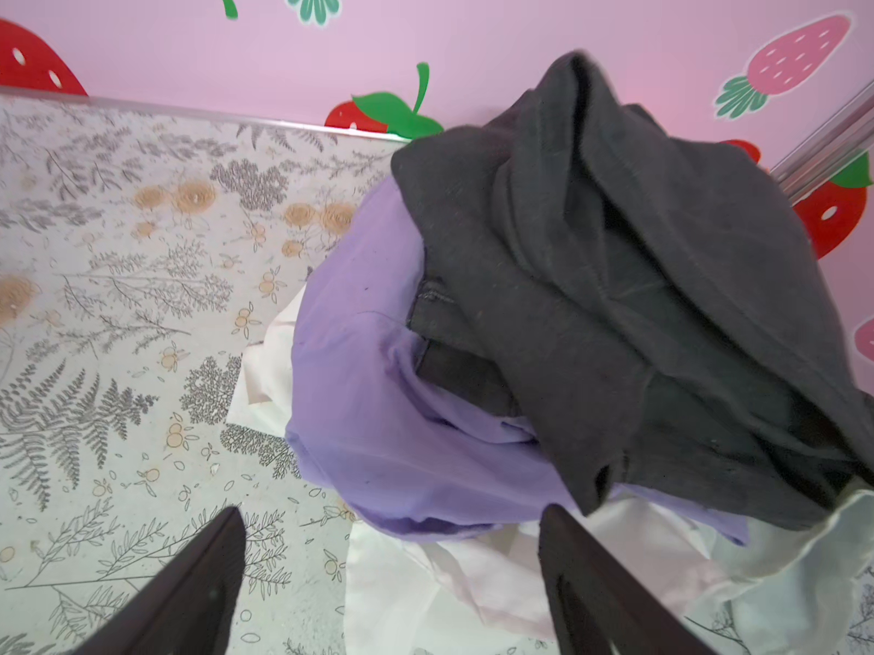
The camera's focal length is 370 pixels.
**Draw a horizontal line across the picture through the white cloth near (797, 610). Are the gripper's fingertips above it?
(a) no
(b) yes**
b

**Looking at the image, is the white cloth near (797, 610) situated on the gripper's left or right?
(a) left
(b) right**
b

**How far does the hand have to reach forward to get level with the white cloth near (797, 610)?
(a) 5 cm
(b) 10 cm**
a

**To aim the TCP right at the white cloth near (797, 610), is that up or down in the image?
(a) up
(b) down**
b

